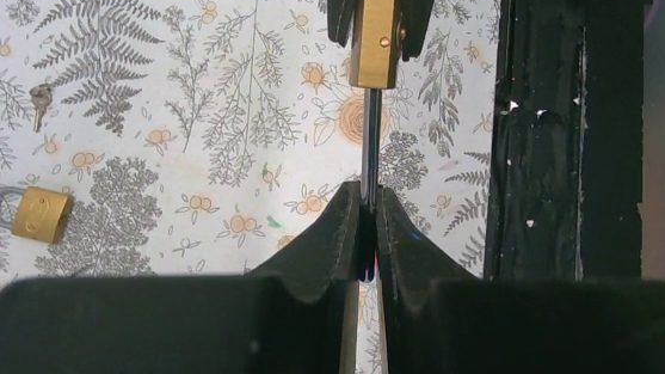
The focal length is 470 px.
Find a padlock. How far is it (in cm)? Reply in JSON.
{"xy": [43, 209], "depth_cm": 34.2}
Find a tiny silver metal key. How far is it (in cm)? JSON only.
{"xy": [41, 93], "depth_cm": 36.3}
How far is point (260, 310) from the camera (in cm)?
4.1
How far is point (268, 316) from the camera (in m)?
0.042
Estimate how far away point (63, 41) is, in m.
0.372
